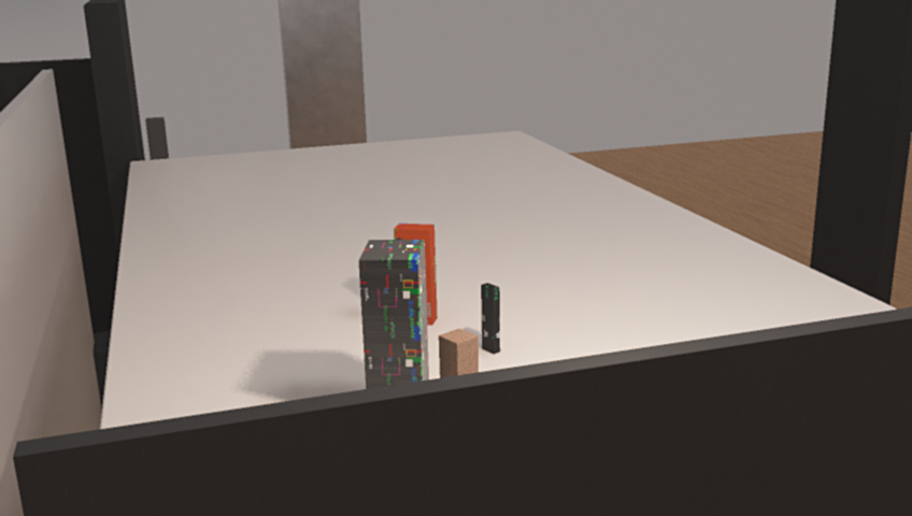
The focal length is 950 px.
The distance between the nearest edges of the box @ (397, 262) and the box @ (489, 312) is 11.5 centimetres.
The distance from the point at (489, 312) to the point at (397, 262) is 21.5 centimetres.
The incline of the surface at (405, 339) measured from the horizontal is 90 degrees.
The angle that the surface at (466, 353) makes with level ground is 90 degrees.
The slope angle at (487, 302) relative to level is 90 degrees.
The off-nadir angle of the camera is 72 degrees.
